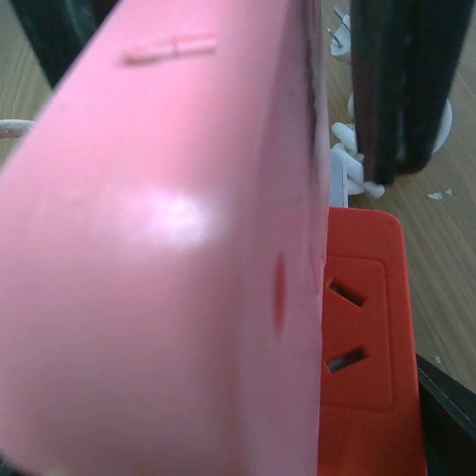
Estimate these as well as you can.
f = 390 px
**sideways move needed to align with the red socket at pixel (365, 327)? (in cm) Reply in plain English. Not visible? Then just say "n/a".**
Probably 2.2 centimeters right.

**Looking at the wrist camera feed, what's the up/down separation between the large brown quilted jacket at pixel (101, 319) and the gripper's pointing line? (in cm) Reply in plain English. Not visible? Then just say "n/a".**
n/a

